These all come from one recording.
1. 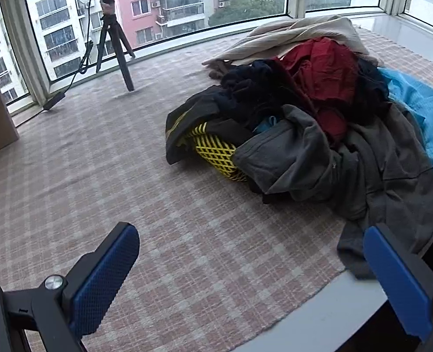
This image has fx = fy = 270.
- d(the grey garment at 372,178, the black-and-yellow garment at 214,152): 9 in
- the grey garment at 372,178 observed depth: 12 in
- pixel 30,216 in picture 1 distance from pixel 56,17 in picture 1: 20 in
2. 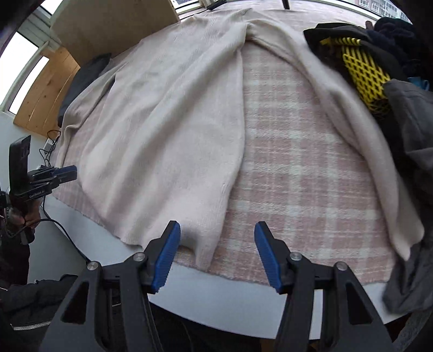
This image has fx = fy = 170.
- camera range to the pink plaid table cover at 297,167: 6 in
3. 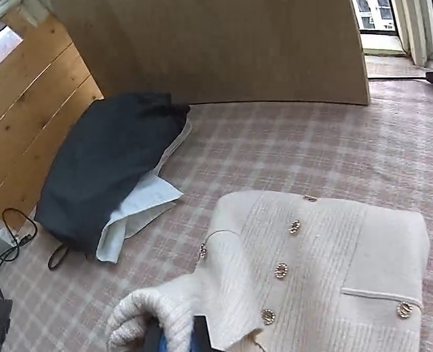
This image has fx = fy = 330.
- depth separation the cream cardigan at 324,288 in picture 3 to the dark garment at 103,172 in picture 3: 8 in
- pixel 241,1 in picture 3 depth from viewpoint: 15 in
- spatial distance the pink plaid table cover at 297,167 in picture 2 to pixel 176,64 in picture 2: 11 in
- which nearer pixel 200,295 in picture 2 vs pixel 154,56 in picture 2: Pixel 200,295 in picture 2
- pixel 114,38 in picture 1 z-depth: 21 in
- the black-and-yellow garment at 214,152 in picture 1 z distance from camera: 15 in
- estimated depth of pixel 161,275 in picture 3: 14 in
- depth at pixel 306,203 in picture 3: 11 in
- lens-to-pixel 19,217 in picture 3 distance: 24 in
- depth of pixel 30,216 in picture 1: 14 in
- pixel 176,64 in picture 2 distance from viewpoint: 10 in
